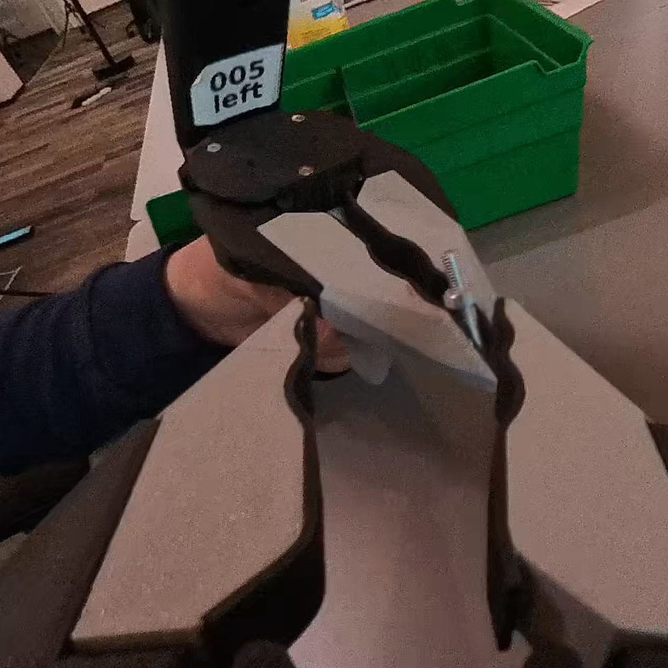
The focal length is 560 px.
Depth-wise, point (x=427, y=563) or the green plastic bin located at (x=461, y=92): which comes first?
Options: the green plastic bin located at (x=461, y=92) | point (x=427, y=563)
point (x=427, y=563)

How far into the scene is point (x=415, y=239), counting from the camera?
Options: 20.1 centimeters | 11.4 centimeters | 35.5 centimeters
20.1 centimeters

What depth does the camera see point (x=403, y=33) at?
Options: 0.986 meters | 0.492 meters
0.492 meters

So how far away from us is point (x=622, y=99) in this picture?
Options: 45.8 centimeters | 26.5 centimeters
45.8 centimeters

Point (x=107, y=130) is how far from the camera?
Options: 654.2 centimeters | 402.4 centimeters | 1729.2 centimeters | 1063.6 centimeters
402.4 centimeters

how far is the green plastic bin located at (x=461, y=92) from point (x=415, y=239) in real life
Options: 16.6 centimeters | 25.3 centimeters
16.6 centimeters

